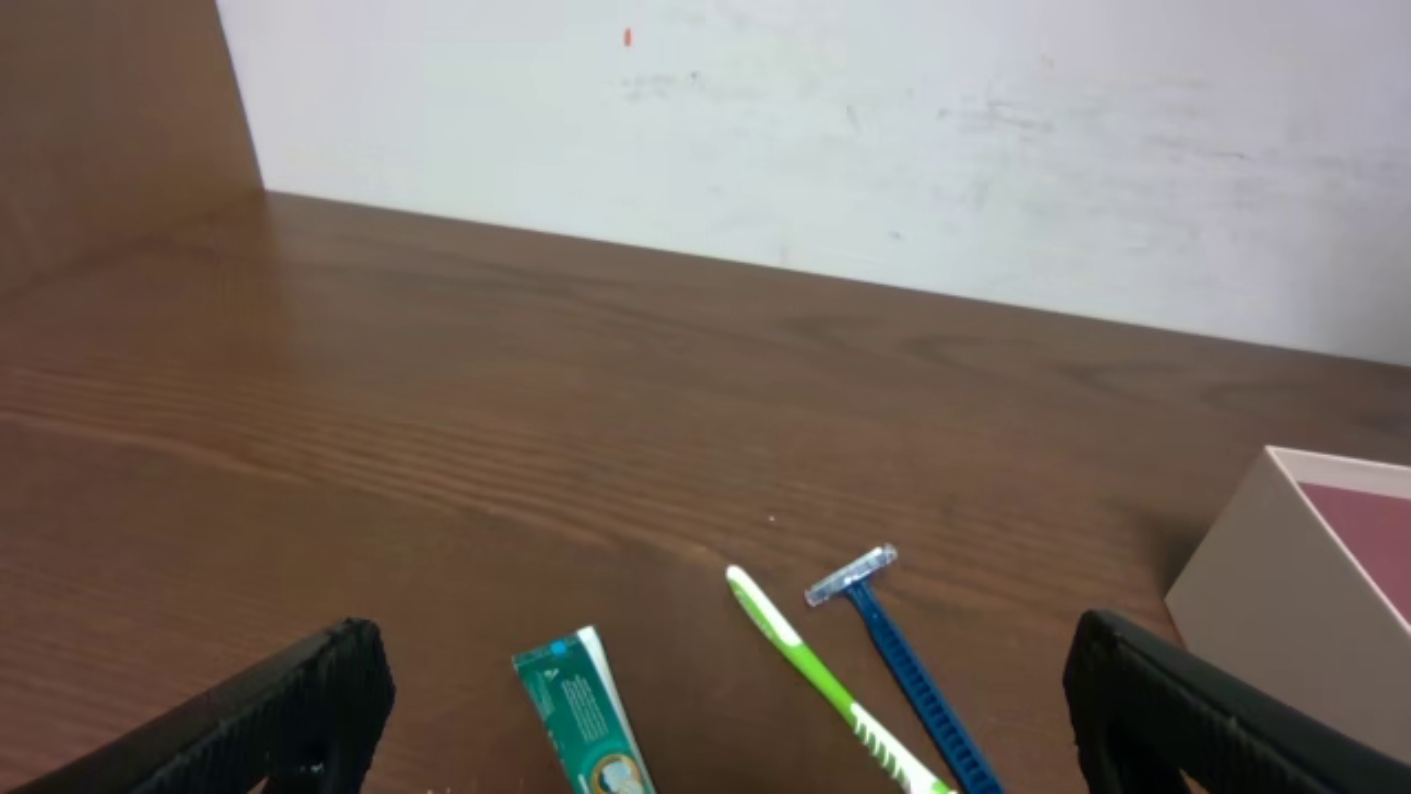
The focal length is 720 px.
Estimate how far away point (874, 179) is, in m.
0.560
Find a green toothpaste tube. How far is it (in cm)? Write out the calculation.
Location: (565, 673)
Endpoints: (550, 738), (621, 709)
Size in pixels = sqrt((621 - 550)^2 + (738 - 709)^2) = 77 px
Physical size: about 2.6 cm
Distance from the camera = focal length * physical size / size in pixels = 720 * 2.6 / 77 = 24.3 cm
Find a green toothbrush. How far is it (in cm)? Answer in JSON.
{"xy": [898, 762], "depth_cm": 24.5}
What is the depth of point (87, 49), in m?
0.500
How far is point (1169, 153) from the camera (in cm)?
50.9
